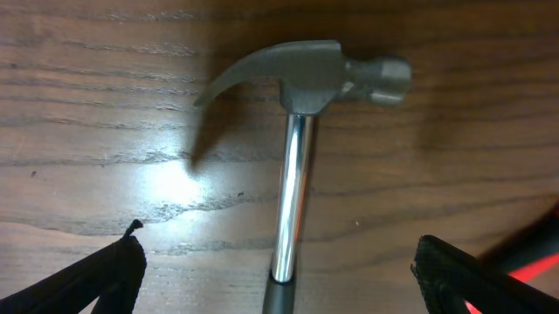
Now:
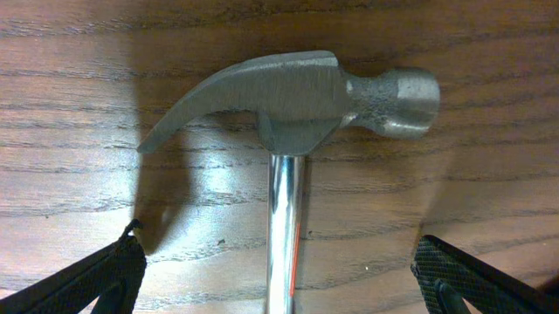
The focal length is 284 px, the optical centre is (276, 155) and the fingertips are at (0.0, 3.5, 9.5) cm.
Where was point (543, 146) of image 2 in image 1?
[493, 124]
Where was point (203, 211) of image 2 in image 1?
[228, 166]
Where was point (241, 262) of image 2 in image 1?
[255, 214]
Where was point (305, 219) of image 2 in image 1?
[310, 177]
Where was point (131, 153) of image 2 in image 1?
[178, 114]
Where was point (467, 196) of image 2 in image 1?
[437, 163]
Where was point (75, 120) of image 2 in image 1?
[138, 86]
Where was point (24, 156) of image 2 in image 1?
[95, 113]
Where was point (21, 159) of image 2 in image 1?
[91, 115]
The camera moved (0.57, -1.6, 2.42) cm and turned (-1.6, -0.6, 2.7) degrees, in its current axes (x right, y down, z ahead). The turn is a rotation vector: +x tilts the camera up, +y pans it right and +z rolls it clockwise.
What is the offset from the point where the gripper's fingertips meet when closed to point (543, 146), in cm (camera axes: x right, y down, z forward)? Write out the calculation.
Same point in image 1: (493, 124)
Lens distortion: small
Corrected for the turn = (493, 124) rotated by (1.6, 0.6, -2.7) degrees = (497, 105)
Disparity in x = 497 - 543 = -46 px
Pixels from centre = 497 - 276 = 221 px
Depth = (focal length * move right - pixels from centre * move ahead) / disparity = (284 * 0.57 - 221 * 2.42) / (-46) = (161.88 - 534.82) / (-46) = -372.94 / (-46) = 8.1 cm
Right of the camera = (x - centre x) * depth / focal length = (543 - 276) * 8.1 / 284 = 7.6 cm
Down from the camera = (y - centre y) * depth / focal length = (146 - 155) * 8.1 / 284 = -0.3 cm
From the fingertips = (right, down, depth) - fingertips = (7.6, -0.3, 8.1) - (0.0, 3.5, 9.5) = (7.6, -3.8, -1.4) cm
Between the fingers? no
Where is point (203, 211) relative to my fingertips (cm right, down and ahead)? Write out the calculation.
Same point in image 1: (228, 166)
Lens distortion: small
Corrected for the turn = (228, 166) rotated by (1.6, 0.6, -2.7) degrees = (231, 160)
Disparity in y = 160 - 211 = -51 px
Pixels from centre = 160 - 155 = 5 px
Depth = (focal length * move down - pixels from centre * move ahead) / disparity = (284 * (-1.6) - 5 * 2.42) / (-51) = (-454.4 - 12.1) / (-51) = -466.5 / (-51) = 9.1 cm
Right of the camera = (x - centre x) * depth / focal length = (203 - 276) * 9.1 / 284 = -2.3 cm
Down from the camera = (y - centre y) * depth / focal length = (211 - 155) * 9.1 / 284 = 1.8 cm
From the fingertips = (right, down, depth) - fingertips = (-2.3, 1.8, 9.1) - (0.0, 3.5, 9.5) = (-2.3, -1.7, -0.4) cm
Between the fingers? maybe
